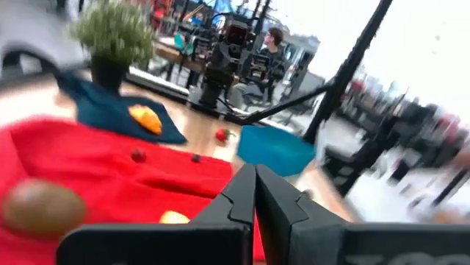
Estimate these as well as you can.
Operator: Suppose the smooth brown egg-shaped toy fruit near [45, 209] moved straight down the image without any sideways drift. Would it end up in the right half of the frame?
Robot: No
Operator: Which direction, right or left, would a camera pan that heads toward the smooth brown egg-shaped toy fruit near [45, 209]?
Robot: Left
